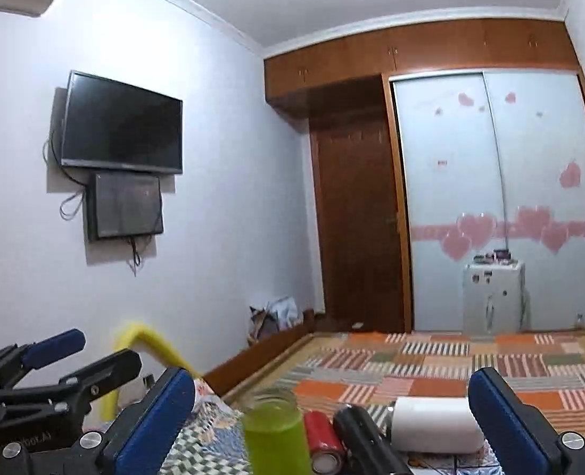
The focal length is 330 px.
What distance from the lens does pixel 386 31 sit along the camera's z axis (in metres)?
2.137

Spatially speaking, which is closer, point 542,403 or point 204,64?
point 542,403

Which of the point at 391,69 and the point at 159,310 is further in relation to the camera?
the point at 391,69

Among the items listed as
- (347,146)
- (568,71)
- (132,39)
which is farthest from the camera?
(347,146)

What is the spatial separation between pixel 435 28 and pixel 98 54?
2.223 m

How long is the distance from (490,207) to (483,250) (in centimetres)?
30.5

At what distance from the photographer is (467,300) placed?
1700mm

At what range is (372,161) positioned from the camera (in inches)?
113.93

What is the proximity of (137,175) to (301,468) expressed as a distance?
1.469 m

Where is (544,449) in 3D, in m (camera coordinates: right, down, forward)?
(0.064, 0.052, 0.052)

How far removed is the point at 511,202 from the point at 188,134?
82.65 inches

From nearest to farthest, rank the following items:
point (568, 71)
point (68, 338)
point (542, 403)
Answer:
point (68, 338) < point (542, 403) < point (568, 71)

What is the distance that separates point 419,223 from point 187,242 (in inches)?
60.01

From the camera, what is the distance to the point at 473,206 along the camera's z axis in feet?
6.510

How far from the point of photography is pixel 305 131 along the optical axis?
125.91 inches

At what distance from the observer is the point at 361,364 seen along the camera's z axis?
3.842ft

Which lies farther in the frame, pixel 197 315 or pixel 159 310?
pixel 197 315

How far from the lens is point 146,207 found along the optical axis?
1.452m

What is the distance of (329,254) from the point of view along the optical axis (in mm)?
3152

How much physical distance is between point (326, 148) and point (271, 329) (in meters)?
1.830

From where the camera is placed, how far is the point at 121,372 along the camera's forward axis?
0.150 m

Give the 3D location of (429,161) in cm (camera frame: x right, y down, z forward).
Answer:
(93.8, -55.1, 211.8)

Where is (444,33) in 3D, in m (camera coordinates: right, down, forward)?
(1.063, -1.588, 1.931)
